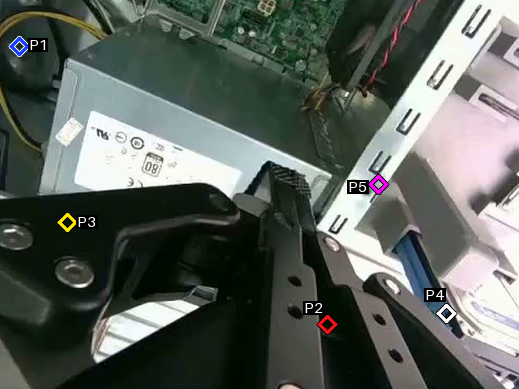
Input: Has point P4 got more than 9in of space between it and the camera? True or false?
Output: True
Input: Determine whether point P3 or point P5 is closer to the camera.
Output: Point P3
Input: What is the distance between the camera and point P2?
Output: 4.0in
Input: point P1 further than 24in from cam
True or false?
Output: False
